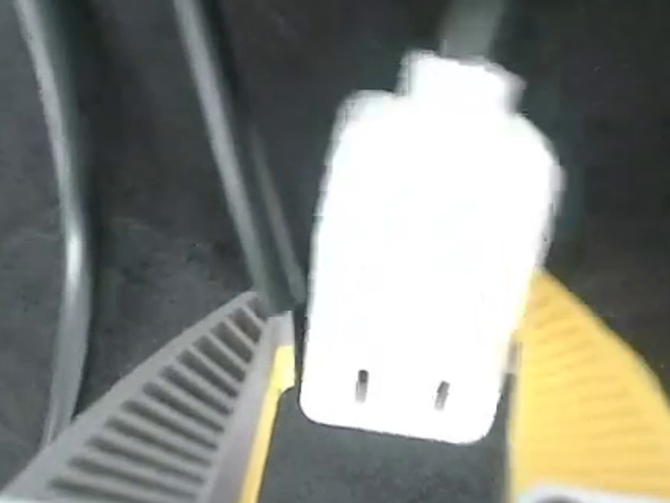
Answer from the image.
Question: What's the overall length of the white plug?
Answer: 5.4 centimetres.

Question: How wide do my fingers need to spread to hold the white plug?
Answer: 3.0 centimetres.

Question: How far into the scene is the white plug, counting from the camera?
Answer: 9.1 centimetres.

